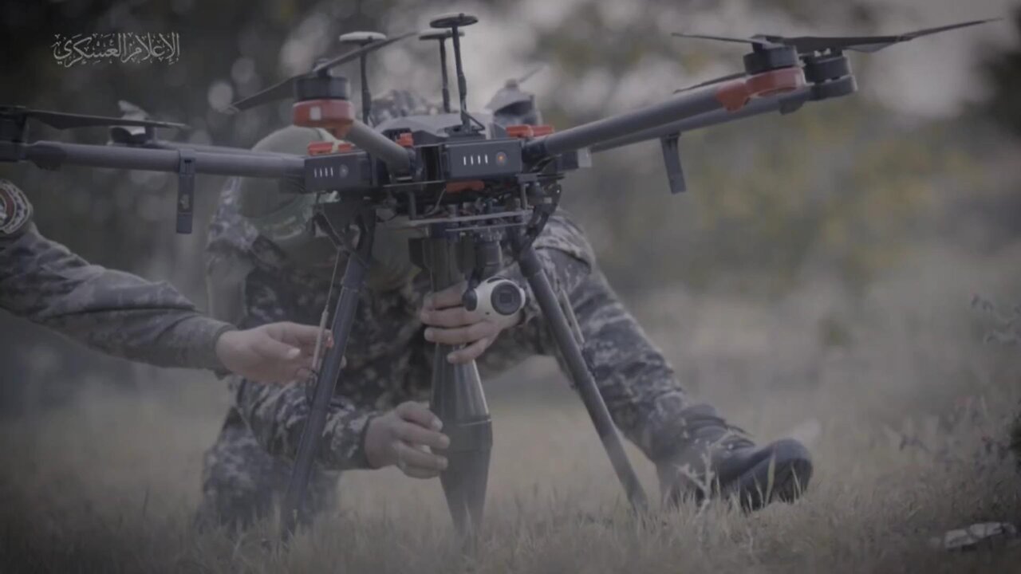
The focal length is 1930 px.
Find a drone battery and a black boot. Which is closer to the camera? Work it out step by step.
Drone battery: at (483, 159), depth: about 223.4 cm
Black boot: at (732, 464), depth: about 255.8 cm
Comparison: 223.4 < 255.8
Answer: drone battery
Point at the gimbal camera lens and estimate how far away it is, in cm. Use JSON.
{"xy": [495, 297], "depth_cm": 229.8}
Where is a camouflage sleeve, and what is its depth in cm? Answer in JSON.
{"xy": [263, 308], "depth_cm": 283.8}
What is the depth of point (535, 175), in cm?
231.2
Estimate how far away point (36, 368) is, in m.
3.22
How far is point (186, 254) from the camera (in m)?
3.57
